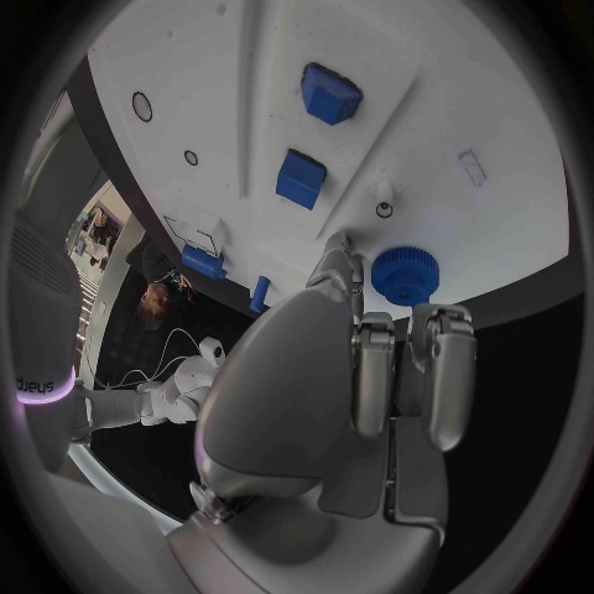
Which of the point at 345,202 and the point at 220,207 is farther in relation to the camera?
the point at 220,207

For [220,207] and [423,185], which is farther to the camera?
[220,207]

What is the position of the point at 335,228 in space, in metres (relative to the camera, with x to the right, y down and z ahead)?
(0.029, -0.043, 0.123)

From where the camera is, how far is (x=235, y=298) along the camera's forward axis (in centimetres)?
49.2

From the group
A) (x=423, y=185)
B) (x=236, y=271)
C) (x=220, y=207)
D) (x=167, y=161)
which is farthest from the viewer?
(x=236, y=271)

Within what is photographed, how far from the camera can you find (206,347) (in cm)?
29.1

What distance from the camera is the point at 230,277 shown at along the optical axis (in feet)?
1.015

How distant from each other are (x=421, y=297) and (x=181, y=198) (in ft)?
0.811

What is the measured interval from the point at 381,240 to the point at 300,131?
86 mm

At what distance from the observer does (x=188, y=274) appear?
18.20 inches

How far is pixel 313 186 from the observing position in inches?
2.89

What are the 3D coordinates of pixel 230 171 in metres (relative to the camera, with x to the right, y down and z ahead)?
(-0.046, -0.069, 0.095)

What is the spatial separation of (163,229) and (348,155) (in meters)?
0.327

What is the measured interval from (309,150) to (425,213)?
0.076m

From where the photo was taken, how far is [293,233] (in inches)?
5.19

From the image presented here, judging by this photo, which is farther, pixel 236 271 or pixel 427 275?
pixel 236 271

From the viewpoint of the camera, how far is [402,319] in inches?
9.23

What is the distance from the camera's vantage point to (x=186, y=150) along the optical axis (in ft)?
0.275

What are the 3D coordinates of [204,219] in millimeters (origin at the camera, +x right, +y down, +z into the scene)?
(-99, -65, 150)

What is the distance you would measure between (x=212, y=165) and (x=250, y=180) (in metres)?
0.029

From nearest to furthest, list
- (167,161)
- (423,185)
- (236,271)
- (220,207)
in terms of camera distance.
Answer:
(423,185)
(167,161)
(220,207)
(236,271)

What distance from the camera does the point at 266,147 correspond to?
0.247ft

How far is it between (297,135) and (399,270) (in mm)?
103
